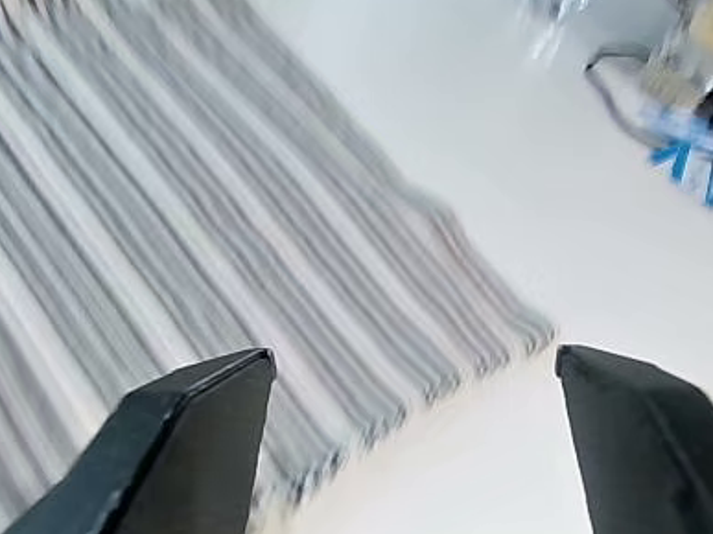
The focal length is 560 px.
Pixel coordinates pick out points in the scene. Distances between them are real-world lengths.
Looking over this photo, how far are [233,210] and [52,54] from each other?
12.9 cm

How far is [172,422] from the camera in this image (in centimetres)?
7.0

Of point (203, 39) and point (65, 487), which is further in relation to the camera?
point (203, 39)

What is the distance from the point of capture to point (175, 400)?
7.4 cm

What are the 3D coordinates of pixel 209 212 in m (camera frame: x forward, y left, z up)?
(0.279, 0.069, 0.025)

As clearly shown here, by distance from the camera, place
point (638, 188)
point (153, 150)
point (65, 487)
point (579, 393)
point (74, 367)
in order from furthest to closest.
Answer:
point (638, 188) → point (153, 150) → point (74, 367) → point (579, 393) → point (65, 487)

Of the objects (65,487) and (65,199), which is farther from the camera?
(65,199)

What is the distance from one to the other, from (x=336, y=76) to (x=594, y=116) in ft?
0.845

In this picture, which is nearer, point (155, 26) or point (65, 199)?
point (65, 199)

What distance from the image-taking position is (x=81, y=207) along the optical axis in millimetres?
258

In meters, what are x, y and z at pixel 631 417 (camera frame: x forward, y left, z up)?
(0.068, -0.036, -0.019)

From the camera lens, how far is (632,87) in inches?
23.30

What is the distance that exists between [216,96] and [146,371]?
0.614 feet

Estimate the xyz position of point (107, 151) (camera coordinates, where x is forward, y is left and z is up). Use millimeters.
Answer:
(285, 115, 52)

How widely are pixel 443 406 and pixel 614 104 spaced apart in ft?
1.421

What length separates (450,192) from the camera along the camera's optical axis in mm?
356

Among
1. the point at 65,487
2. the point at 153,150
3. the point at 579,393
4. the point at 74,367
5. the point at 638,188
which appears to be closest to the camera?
the point at 65,487

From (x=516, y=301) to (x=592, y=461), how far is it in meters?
0.231

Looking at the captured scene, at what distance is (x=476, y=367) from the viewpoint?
0.264m

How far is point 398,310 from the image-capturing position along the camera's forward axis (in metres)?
0.274

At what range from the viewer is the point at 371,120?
380mm

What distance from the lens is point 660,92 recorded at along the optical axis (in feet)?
1.945

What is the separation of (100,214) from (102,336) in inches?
2.52
